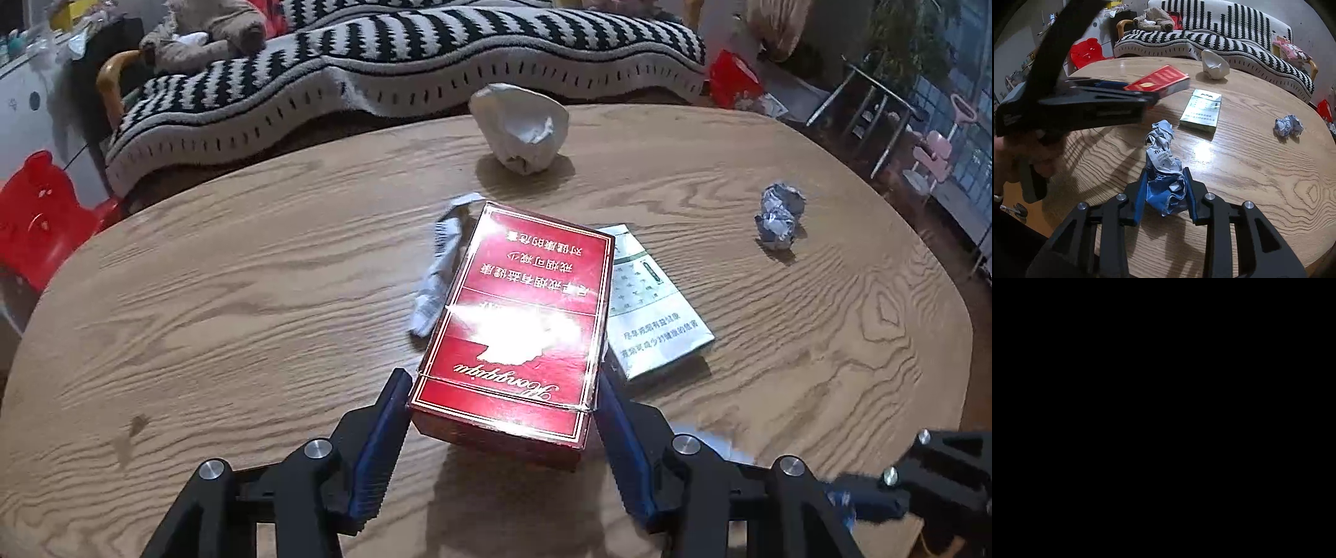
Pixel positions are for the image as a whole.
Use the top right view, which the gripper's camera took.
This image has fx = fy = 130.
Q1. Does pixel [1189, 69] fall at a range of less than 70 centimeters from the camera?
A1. Yes

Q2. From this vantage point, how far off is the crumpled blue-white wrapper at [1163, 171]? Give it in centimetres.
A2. Looks like 10.5 centimeters.

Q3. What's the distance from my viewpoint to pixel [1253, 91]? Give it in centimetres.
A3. Somewhere near 27.4 centimeters.

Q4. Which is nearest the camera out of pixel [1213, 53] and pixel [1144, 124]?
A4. Pixel [1144, 124] sits closer.

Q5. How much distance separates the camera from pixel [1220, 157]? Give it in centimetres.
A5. The camera is 16.6 centimeters from pixel [1220, 157].

